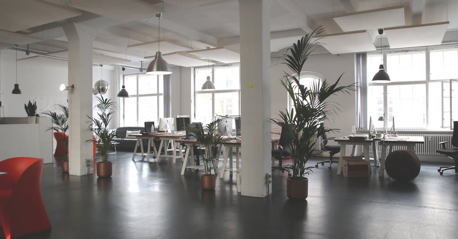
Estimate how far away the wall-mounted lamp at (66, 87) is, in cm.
721.5
